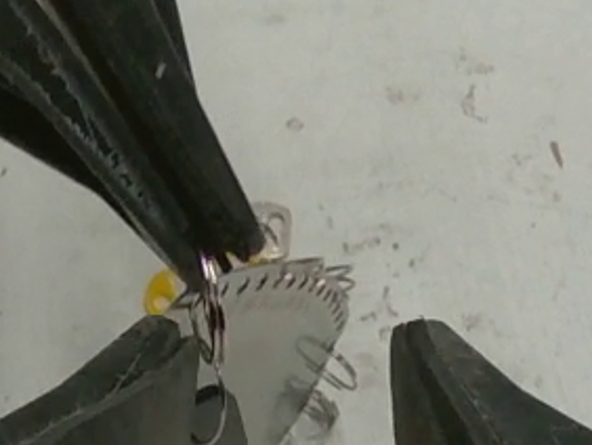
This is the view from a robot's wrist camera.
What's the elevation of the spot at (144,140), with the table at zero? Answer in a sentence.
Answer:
The spot at (144,140) is 19.1 cm above the table.
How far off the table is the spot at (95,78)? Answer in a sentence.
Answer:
Measured up from the table, the spot at (95,78) is at 19.7 cm.
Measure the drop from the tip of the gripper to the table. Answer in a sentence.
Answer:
To bring its tips level with the table, the hand must descend 16.7 cm.
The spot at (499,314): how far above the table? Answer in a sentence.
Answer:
Measured up from the table, the spot at (499,314) is at 0.0 cm.
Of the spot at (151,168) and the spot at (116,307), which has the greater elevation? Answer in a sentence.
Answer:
Of the spot at (151,168) and the spot at (116,307), the spot at (151,168) is higher.
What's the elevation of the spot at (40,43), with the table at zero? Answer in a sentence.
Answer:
Relative to the table, the height of the spot at (40,43) is 20.5 cm.
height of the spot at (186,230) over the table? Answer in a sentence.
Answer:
Measured up from the table, the spot at (186,230) is at 18.1 cm.
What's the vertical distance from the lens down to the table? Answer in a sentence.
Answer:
The lens's height over the table is 30.6 cm.
